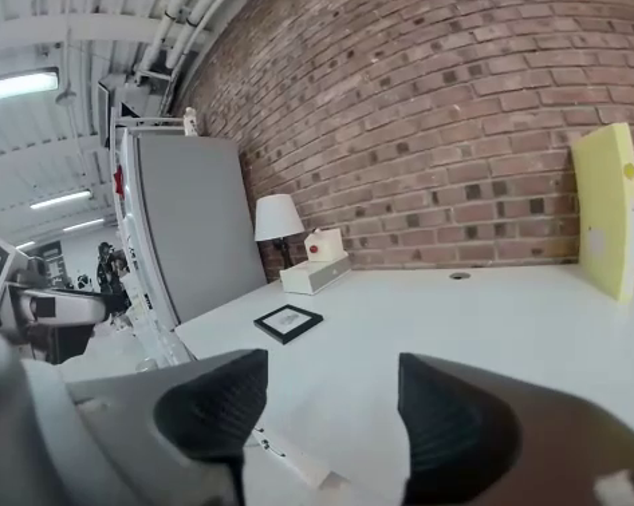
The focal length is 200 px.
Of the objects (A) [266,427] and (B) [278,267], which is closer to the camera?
(A) [266,427]

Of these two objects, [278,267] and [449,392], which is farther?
[278,267]

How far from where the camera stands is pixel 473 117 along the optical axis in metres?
0.407

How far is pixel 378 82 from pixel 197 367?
812 millimetres

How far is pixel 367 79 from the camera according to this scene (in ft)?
1.827

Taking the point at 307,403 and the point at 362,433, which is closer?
the point at 362,433

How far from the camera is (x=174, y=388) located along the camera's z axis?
0.044 meters

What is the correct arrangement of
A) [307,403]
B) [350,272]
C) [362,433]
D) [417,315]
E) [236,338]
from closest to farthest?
[362,433], [307,403], [417,315], [236,338], [350,272]

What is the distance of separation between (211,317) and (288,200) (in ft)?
1.741

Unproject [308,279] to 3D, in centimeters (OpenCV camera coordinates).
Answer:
(-2.5, 8.1, 62.4)

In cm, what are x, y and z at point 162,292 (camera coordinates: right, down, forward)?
(-62.0, 15.6, 70.8)

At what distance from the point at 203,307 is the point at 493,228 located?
111.5 centimetres

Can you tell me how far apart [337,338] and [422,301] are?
21.9cm

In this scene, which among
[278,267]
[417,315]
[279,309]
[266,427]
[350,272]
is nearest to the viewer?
[266,427]

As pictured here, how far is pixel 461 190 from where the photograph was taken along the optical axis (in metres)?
0.490

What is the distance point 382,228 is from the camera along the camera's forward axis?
684mm

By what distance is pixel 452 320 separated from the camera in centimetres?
32.8

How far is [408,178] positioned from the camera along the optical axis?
1.910 feet

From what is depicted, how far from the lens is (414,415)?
7.0cm

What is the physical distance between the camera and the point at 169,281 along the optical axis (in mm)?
728

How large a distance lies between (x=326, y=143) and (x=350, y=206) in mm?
267

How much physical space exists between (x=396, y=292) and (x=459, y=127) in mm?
506

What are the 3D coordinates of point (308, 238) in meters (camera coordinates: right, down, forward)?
(-0.032, -0.055, 0.787)
